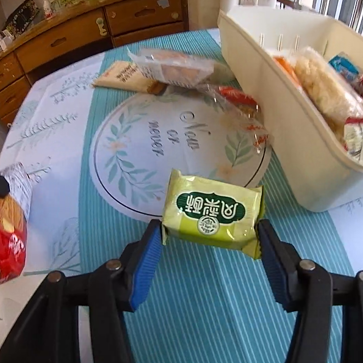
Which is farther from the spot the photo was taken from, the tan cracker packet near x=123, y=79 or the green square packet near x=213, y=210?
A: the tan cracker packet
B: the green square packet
A: the tan cracker packet

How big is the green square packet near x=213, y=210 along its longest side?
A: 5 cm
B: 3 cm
A: 5 cm

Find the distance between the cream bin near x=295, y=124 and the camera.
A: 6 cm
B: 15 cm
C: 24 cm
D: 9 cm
B: 15 cm

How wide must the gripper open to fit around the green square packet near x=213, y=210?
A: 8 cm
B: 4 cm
B: 4 cm

